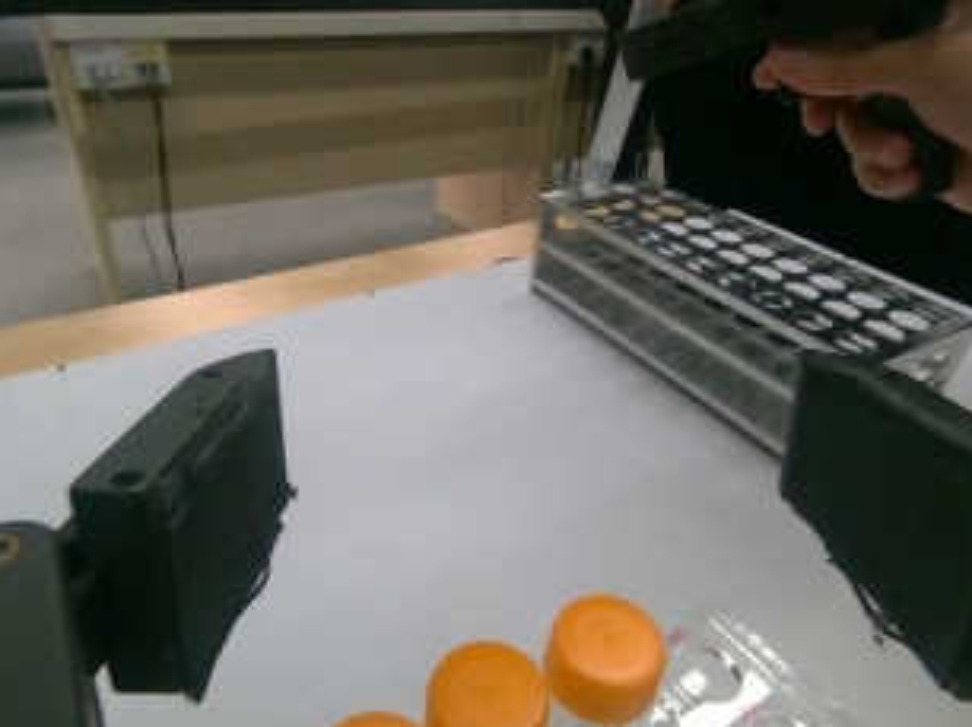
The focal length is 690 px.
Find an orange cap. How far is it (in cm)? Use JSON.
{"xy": [484, 690], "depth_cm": 11.4}
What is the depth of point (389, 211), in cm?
256.1
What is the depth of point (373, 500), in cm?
32.2
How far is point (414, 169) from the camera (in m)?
1.739
